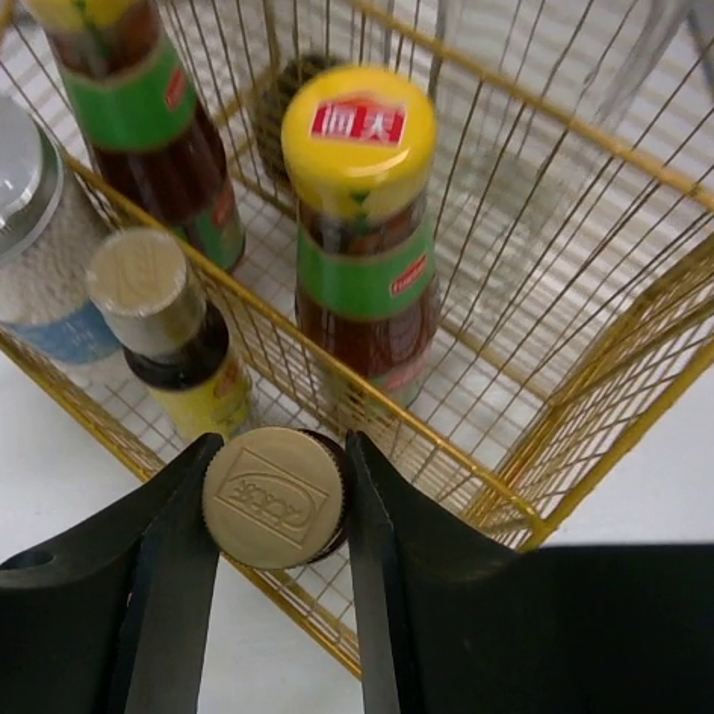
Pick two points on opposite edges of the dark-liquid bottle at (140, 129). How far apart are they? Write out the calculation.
Actual size ≈ 4.2 cm
Edges: (90, 151), (202, 103)
Size in pixels = √((202 − 90)² + (151 − 103)²) = 122 px
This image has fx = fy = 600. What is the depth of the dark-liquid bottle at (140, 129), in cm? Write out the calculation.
Distance = focal length × actual size ÷ size in pixels = 600 × 4.2 ÷ 122 = 20.7 cm
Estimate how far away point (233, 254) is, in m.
0.308
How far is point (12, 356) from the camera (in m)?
0.243
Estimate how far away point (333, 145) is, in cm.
12.3
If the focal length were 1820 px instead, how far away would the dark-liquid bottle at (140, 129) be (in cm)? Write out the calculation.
Distance = focal length × actual size ÷ size in pixels = 1820 × 4.2 ÷ 122 = 62.7 cm
